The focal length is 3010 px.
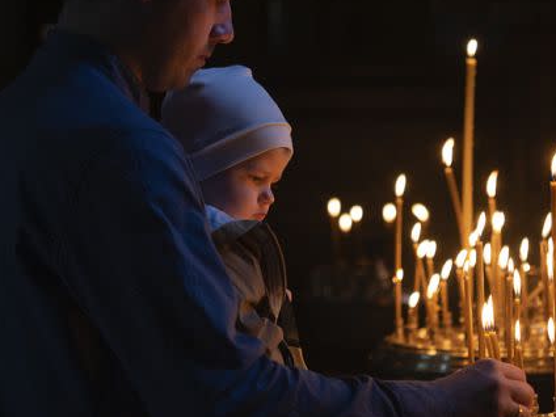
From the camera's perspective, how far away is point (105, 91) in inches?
116

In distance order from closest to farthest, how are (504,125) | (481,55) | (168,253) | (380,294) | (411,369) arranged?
(168,253) < (411,369) < (380,294) < (504,125) < (481,55)

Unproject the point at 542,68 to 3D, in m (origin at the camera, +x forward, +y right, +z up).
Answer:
(17.72, 1.56, 0.82)

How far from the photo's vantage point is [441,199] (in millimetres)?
17422

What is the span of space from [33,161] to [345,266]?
694 centimetres

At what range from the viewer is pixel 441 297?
7112mm

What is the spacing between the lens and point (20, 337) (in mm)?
2874

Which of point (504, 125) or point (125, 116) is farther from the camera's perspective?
point (504, 125)

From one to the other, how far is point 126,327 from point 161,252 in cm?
8

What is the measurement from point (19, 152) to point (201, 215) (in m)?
0.21

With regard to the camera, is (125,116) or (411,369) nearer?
(125,116)

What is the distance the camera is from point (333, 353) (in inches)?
318

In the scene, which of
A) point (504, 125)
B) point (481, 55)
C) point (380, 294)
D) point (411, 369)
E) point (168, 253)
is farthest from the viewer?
point (481, 55)

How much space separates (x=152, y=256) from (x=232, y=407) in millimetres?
167

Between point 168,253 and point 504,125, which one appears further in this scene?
point 504,125

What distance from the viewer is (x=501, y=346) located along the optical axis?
581 centimetres

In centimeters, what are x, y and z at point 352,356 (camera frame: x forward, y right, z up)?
(805, 20, -39)

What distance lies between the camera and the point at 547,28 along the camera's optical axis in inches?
712

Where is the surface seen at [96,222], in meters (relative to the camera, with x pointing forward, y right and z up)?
(2.76, -0.17, -0.01)

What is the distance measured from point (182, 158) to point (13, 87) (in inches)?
12.4

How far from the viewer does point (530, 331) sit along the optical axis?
6.36m

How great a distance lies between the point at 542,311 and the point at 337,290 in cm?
266

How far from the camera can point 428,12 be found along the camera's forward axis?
25.0 meters
